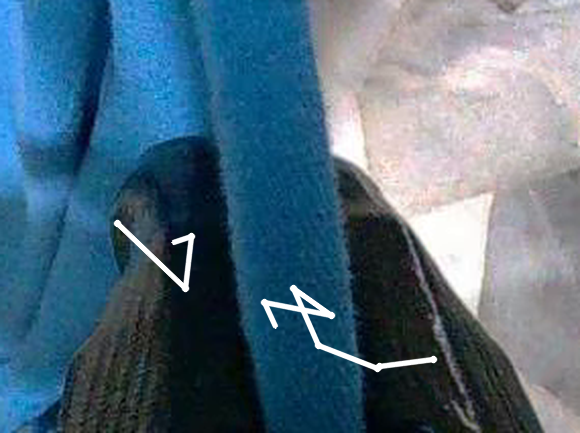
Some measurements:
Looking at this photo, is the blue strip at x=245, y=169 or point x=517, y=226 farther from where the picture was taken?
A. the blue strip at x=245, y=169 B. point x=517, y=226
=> B. point x=517, y=226
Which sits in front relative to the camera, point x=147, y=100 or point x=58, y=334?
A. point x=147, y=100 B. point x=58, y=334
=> A. point x=147, y=100
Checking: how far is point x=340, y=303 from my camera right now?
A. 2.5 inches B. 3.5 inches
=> A. 2.5 inches
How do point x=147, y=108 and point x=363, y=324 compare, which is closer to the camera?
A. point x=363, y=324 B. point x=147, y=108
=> A. point x=363, y=324
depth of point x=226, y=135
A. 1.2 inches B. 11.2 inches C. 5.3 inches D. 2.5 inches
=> D. 2.5 inches
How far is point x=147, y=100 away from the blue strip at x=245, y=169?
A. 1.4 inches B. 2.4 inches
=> A. 1.4 inches
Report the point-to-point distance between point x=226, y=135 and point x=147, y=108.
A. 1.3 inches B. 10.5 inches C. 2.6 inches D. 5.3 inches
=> A. 1.3 inches
